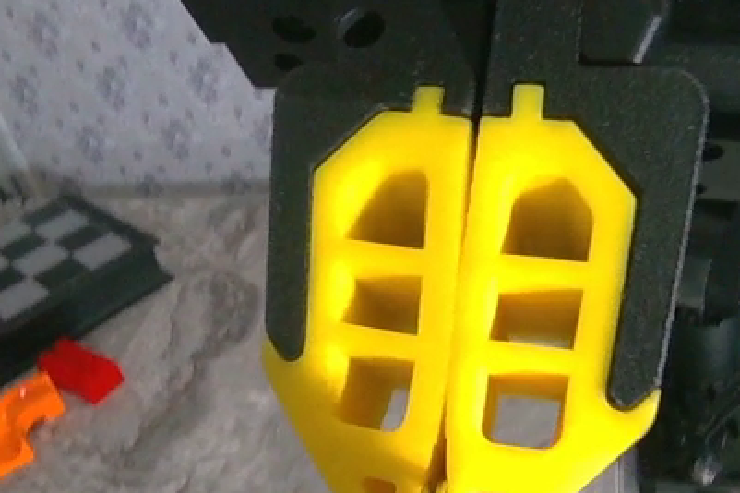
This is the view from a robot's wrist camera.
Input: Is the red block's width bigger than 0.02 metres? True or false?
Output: true
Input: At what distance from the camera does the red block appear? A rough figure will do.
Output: 0.54 metres
